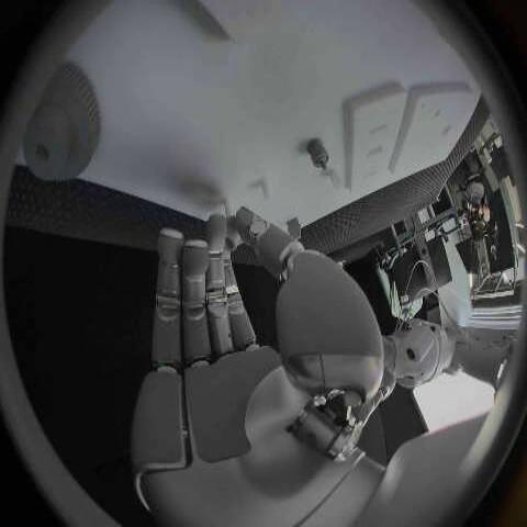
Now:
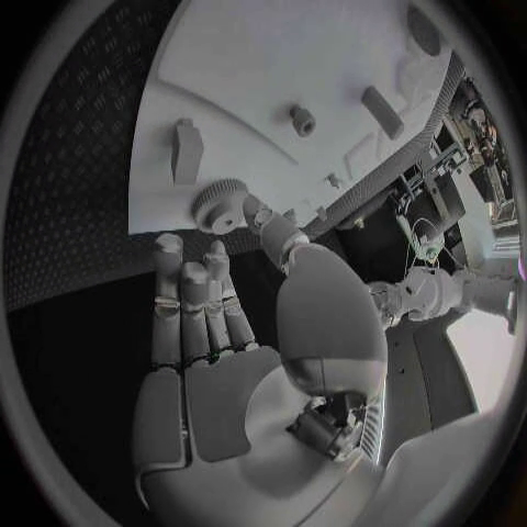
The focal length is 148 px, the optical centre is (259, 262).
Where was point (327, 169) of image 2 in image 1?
[307, 118]
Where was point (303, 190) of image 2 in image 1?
[252, 151]
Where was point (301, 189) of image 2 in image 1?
[245, 144]
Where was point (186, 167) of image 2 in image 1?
moved
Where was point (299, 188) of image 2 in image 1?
[238, 136]
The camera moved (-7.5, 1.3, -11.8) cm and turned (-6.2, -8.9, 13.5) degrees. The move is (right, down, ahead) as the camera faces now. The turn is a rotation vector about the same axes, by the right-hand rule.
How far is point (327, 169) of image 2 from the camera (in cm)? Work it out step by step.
Match in image 1: (307, 118)
Lens distortion: too large to triangulate
Depth ≈ 18.4 cm
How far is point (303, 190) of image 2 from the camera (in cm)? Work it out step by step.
Match in image 1: (252, 151)
Lens distortion: too large to triangulate
Depth ≈ 21.0 cm
